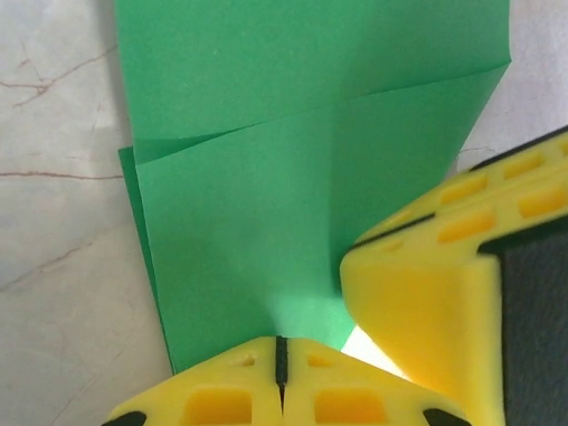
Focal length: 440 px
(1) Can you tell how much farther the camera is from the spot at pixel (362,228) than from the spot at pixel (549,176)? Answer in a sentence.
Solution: Depth difference is 2.2 centimeters.
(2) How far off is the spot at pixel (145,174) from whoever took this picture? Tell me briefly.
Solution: Around 7.1 centimeters.
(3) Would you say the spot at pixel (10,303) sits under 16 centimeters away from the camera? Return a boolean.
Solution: True
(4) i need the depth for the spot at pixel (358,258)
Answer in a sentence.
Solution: It's about 8.9 centimeters away.
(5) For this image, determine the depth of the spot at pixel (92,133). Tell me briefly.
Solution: Maybe 6.6 centimeters.
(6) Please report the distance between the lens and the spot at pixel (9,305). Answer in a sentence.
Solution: It's 6.6 centimeters away.
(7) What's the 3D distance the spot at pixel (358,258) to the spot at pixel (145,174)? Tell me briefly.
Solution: About 4.5 centimeters.
